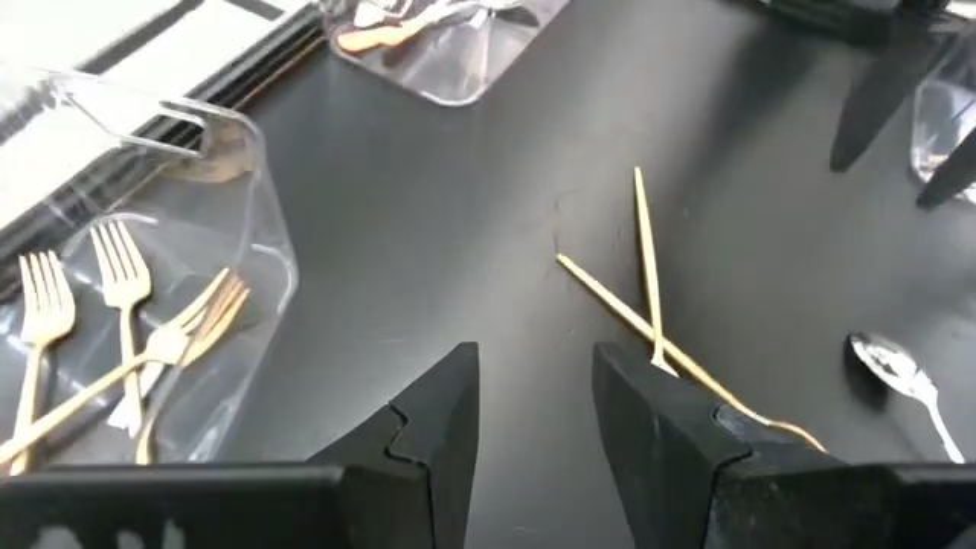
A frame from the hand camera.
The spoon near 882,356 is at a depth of 12.3 inches.
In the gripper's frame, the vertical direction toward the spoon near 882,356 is down.
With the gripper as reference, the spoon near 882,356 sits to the right.
